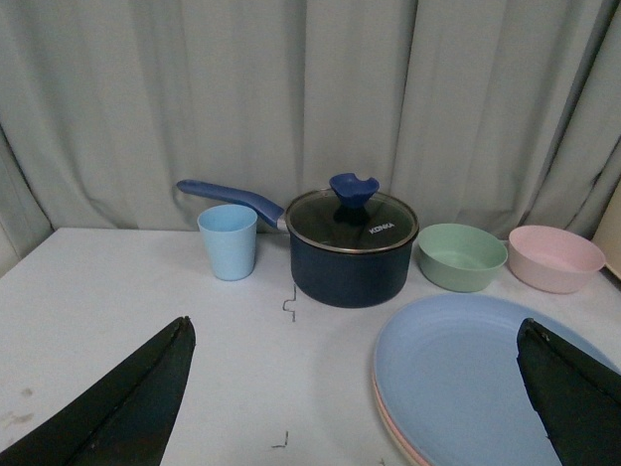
Which lies at the greater depth: the point at (87, 356) or the point at (611, 303)?
the point at (611, 303)

Which lies at the greater depth: the point at (476, 181) or the point at (495, 33)?
the point at (476, 181)

Which lies at the greater depth: the point at (184, 75) or the point at (110, 239)?
the point at (110, 239)

Report the depth value at the point at (494, 108).
20.8 inches

In the actual world, the point at (494, 108) is how far from the point at (495, 33)?
3.9 inches

